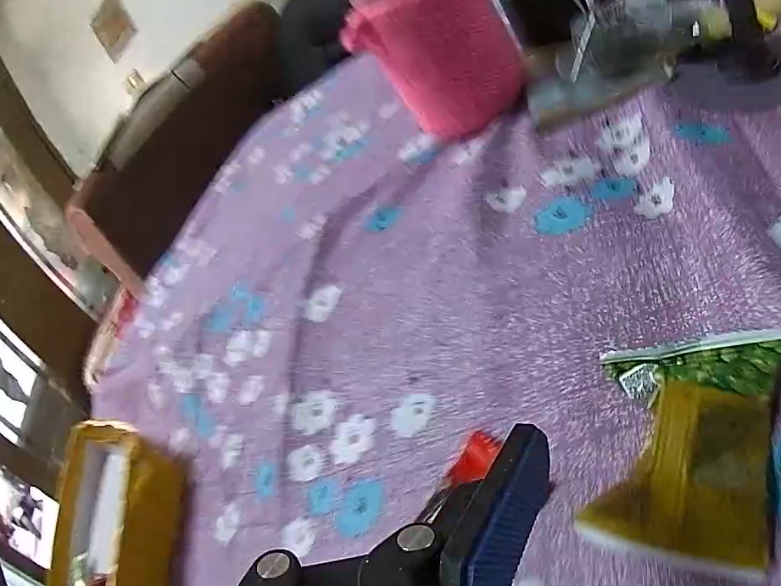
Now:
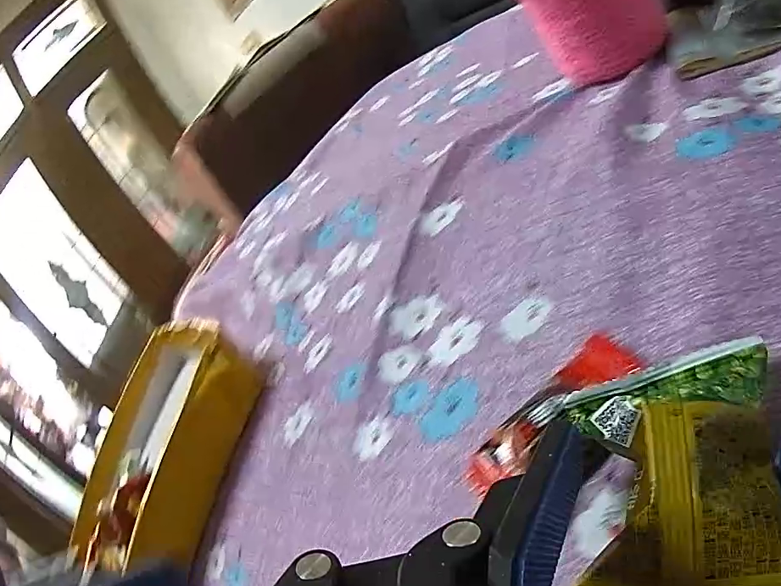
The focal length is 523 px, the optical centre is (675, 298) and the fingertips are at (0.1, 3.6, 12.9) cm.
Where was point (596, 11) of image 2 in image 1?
[450, 69]
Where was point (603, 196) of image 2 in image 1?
[470, 279]
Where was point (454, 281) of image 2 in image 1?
[342, 375]
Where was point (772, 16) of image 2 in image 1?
[630, 58]
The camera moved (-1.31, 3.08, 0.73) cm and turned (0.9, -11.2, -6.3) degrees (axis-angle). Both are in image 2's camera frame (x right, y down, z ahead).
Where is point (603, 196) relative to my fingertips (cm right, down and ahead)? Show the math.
Same point in image 1: (470, 279)
Lens distortion: small
Corrected for the turn = (470, 279) rotated by (-0.9, 11.2, 6.3) degrees = (583, 272)
Shift in y = 272 - 196 = 76 px
Pixels from centre = 272 - 298 = -26 px
Depth = (focal length * move down - pixels from centre * move ahead) / shift = (523 * 3.08 - (-26) * 0.73) / 76 = (1610.84 - (-18.98)) / 76 = 1629.82 / 76 = 21.4 cm
Right of the camera = (x - centre x) * depth / focal length = (603 - 675) * 21.4 / 523 = -2.9 cm
Down from the camera = (y - centre y) * depth / focal length = (196 - 298) * 21.4 / 523 = -4.2 cm
From the fingertips = (right, down, depth) - fingertips = (-2.9, -4.2, 21.4) - (0.1, 3.6, 12.9) = (-3.0, -7.8, 8.5) cm
Would closing now pinch that exact spot? no
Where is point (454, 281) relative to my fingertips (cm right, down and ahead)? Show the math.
Same point in image 1: (342, 375)
Lens distortion: too large to triangulate
Depth ~ 21.7 cm
Right of the camera ~ -9.8 cm
Down from the camera ~ -0.8 cm
From the fingertips = (right, down, depth) - fingertips = (-9.8, -0.8, 21.7) - (0.1, 3.6, 12.9) = (-9.9, -4.4, 8.8) cm
Would closing now pinch that exact spot? no
